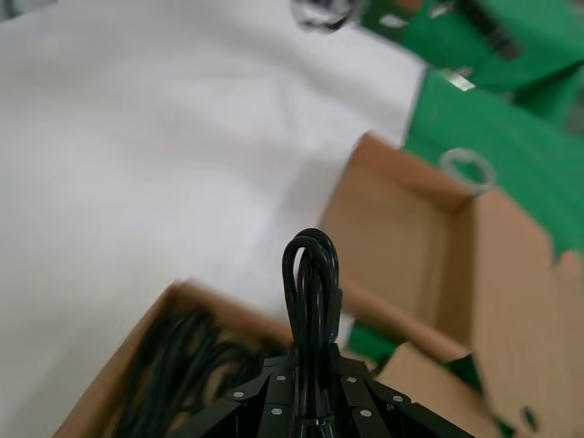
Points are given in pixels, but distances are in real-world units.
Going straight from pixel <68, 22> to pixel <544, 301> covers 0.783 m.
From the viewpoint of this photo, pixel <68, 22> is 0.531 m away.
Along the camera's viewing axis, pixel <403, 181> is 0.523 m out.
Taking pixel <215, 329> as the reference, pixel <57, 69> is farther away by 0.157 m.
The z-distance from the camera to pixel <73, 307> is 0.311 m.
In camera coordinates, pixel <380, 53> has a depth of 0.775 m.
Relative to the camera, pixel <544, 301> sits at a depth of 0.465 m.
